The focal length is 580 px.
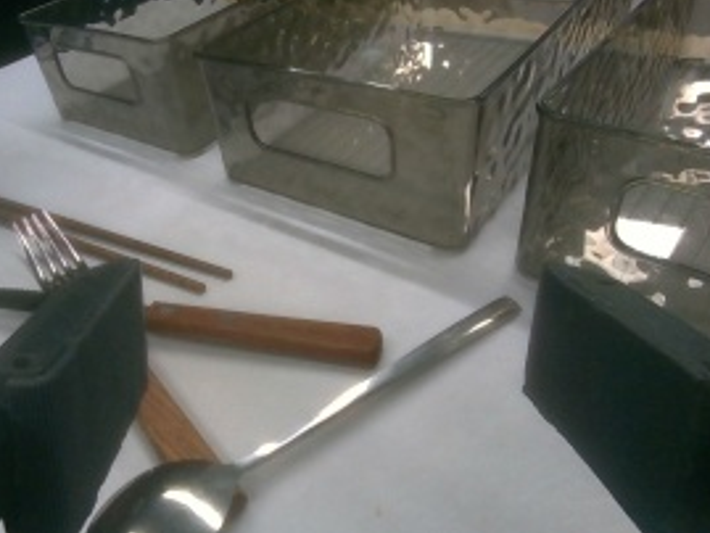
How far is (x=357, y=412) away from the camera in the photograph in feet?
0.691

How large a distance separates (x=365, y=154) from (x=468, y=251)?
0.103 m

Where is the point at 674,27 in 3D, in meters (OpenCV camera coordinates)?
(0.183, -0.138, 0.352)

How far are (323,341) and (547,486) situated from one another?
0.089 m

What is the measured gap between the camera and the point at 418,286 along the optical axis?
25.7cm

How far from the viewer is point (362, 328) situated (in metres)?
0.226

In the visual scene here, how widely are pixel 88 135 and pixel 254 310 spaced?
227 millimetres

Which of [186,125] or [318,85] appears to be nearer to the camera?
[318,85]

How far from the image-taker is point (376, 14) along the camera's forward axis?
0.426m

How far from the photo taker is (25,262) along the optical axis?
287mm

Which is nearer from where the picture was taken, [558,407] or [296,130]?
[558,407]

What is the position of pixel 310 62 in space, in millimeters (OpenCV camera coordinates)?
(-30, -134, 373)

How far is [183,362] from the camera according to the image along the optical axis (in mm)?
230

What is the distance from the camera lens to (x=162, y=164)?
0.351 metres

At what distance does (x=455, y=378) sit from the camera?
8.66 inches

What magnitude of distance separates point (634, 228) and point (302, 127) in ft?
0.721

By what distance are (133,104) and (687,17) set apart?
0.351m

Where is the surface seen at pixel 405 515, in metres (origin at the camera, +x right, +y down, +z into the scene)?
(0.015, 0.077, 0.182)

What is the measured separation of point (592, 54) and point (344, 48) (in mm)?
208

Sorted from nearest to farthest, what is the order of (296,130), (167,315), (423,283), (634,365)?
1. (634,365)
2. (167,315)
3. (423,283)
4. (296,130)

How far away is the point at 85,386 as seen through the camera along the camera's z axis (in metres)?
0.073

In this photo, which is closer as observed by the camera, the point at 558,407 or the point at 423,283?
the point at 558,407

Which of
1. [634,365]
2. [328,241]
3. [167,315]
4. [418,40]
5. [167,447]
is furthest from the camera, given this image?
[418,40]
